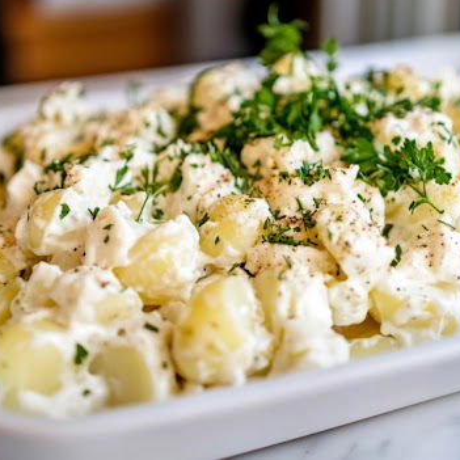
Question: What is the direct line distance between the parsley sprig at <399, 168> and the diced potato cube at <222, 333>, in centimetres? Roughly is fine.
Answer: Approximately 11cm.

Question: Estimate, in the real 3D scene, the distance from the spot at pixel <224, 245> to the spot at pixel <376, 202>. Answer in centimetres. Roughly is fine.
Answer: Approximately 6cm.

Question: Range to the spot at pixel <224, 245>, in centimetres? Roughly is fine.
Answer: Approximately 43cm.

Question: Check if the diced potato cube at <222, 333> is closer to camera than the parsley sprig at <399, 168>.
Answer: Yes.

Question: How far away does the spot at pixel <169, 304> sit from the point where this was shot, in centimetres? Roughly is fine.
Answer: Approximately 41cm.

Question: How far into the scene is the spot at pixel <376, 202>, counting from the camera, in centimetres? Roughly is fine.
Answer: Approximately 45cm.

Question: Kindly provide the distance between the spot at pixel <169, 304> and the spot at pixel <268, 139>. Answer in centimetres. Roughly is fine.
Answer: Approximately 9cm.

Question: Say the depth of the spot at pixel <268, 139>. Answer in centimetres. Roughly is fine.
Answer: Approximately 48cm.

